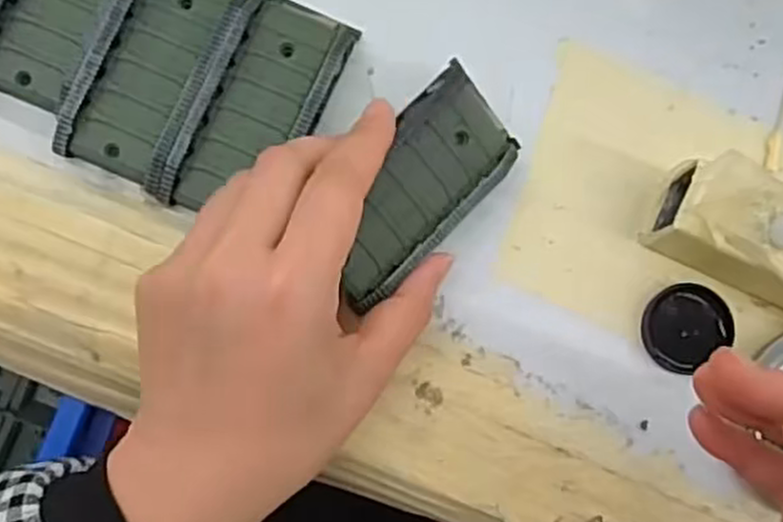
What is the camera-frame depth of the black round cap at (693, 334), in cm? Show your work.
Edge pixels: (640, 329), (735, 329)
Physical size parallel to the image plane ≈ 3.8 cm
Size in pixels = 735 - 640 = 95 px
Focal length ≈ 750 px
Distance from the camera = focal length × physical size / size in pixels = 750 × 3.8 / 95 = 30.0 cm
